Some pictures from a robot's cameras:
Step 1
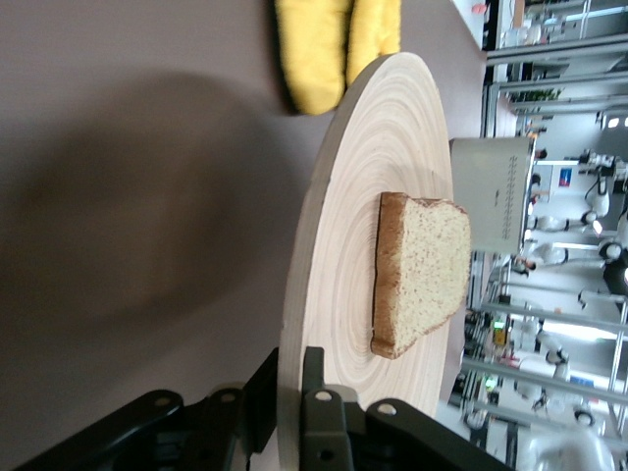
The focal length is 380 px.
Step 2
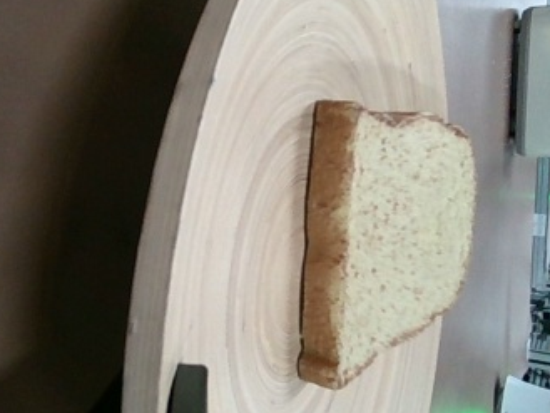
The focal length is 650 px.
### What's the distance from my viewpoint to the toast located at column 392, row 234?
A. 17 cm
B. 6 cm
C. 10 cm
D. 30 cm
D.

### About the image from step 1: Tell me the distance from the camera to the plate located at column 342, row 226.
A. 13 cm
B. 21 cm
B.

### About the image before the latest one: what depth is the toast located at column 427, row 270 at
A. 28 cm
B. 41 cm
A.

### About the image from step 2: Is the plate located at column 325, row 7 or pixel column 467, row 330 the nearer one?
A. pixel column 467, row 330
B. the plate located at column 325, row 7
B.

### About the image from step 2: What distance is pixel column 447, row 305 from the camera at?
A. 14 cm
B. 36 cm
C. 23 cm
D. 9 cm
B.

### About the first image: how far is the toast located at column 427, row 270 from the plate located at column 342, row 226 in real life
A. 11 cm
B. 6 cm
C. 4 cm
A.

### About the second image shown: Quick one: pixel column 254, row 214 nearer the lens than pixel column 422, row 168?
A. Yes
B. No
A.

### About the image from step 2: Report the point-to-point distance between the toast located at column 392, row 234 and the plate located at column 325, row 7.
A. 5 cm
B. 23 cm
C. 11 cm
C.

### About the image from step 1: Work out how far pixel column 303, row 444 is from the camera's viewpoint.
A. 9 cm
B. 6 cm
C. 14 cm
A.

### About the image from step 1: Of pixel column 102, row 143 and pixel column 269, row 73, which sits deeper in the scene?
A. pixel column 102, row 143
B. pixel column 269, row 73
B.

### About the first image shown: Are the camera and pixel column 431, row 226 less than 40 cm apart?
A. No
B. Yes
B.

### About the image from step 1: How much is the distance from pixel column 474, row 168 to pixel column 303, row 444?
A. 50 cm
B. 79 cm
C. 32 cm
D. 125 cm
B.

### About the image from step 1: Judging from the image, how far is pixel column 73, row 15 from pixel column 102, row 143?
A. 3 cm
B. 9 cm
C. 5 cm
C.

